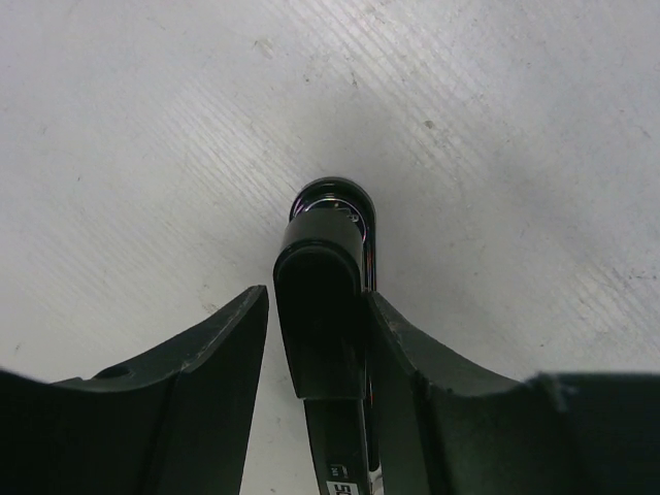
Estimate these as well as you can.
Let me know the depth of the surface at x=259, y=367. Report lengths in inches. Somewhere near 5.1 inches.
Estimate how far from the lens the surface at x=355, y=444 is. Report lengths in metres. Somewhere near 0.162 metres.
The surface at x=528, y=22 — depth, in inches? Its depth is about 5.7 inches.
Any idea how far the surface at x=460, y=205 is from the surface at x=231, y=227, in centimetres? Somewhere around 10.0 centimetres.
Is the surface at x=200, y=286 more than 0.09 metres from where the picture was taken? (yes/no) Yes
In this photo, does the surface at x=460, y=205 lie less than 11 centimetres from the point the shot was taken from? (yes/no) No
